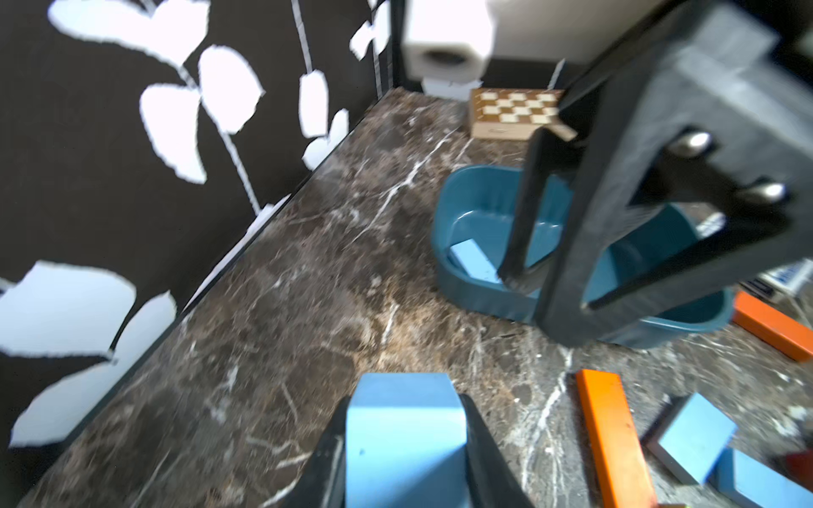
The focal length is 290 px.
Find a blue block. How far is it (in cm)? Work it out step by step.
Pixel: (690, 441)
Edges: (669, 470), (718, 409)
Span in the image = √((718 - 669)² + (470 - 409)²) = 78 px
Actual span ≈ 6.2 cm
Distance = focal length × actual span / span in the image = 290 × 6.2 / 78 = 23.1 cm
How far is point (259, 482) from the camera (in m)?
0.211
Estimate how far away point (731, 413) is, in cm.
23.5
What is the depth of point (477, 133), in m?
0.490
